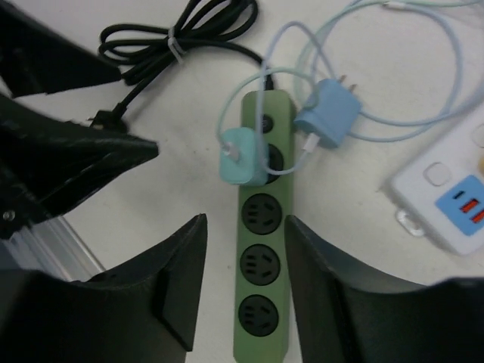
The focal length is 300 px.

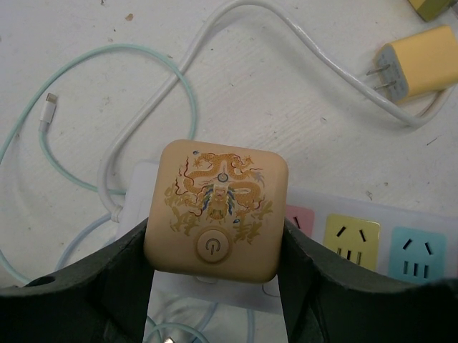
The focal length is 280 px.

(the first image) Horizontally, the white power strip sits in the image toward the right.
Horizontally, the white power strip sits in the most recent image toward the right.
